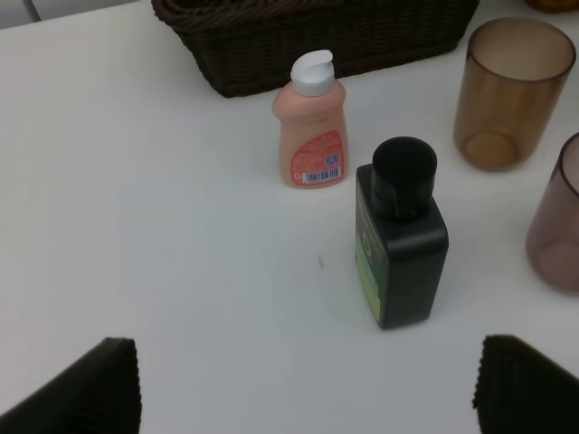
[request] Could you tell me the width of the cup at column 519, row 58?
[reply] 6.5 cm or so.
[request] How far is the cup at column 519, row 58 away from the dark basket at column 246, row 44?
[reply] ~21.5 cm
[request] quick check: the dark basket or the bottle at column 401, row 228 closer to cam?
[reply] The bottle.
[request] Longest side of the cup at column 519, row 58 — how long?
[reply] Approximately 11.4 cm.
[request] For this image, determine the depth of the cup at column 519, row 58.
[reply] Roughly 41.1 cm.
